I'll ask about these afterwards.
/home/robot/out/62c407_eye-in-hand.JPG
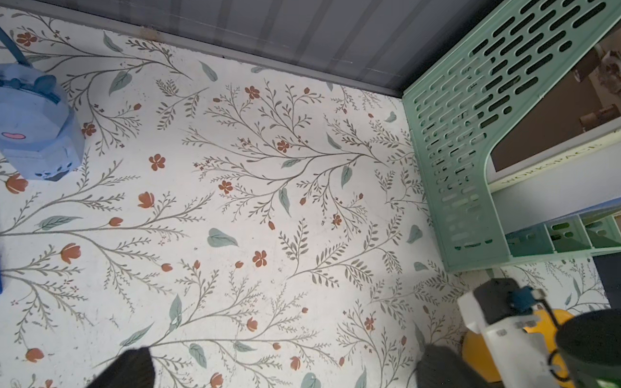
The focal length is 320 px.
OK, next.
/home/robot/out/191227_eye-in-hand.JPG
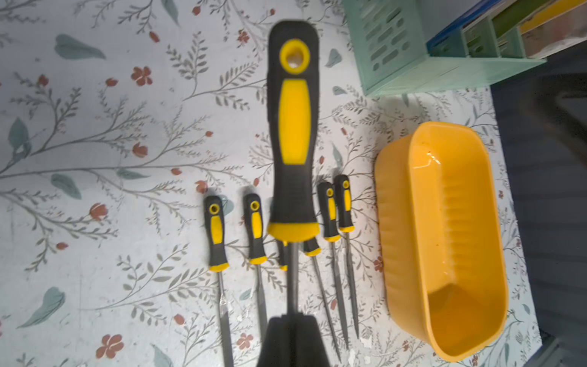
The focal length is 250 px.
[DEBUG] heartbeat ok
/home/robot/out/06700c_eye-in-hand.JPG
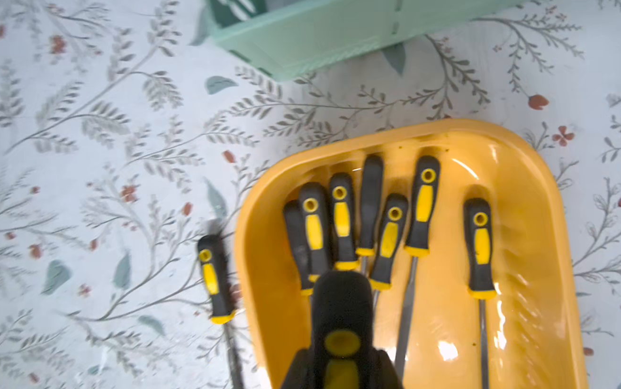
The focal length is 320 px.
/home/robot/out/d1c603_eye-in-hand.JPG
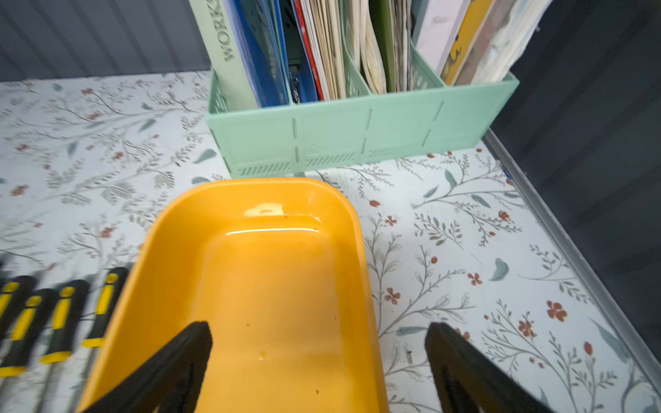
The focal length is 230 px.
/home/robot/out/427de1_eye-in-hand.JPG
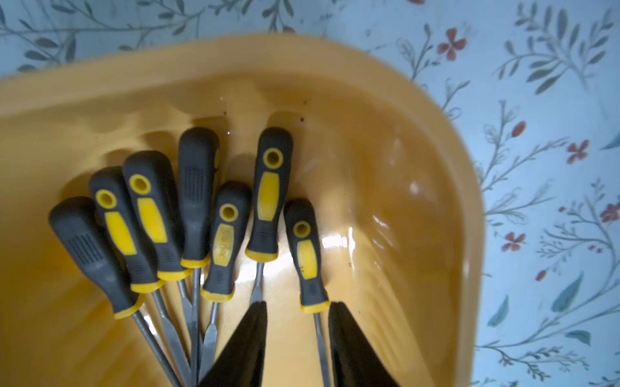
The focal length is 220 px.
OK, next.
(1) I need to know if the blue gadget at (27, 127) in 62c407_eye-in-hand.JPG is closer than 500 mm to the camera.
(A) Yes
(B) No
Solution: A
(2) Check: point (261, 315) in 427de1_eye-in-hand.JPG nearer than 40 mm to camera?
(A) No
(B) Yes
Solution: A
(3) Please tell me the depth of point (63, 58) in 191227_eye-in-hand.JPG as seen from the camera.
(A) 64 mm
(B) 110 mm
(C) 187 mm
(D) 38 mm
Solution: C
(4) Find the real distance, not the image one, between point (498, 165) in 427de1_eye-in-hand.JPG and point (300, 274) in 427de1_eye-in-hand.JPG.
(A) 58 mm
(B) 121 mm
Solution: B
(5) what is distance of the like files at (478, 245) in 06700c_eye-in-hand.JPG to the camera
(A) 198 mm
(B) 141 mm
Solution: A
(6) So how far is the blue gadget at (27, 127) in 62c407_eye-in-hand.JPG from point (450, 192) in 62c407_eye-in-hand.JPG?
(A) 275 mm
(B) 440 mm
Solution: B
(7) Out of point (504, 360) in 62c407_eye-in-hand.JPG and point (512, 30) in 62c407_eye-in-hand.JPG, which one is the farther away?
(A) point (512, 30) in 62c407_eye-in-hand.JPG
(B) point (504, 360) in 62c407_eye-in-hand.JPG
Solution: A
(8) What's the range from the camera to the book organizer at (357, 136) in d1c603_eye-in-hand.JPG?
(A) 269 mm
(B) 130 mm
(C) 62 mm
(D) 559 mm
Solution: A
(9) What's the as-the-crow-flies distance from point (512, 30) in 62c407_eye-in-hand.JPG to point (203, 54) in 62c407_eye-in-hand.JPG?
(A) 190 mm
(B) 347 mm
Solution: B
